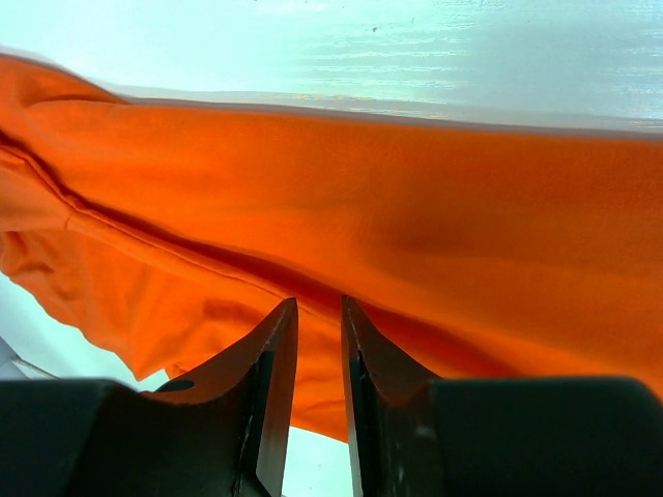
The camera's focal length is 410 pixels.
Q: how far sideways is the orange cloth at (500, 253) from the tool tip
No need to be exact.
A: right: 6 centimetres
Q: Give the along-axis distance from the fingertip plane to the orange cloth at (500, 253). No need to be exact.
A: 1 centimetre
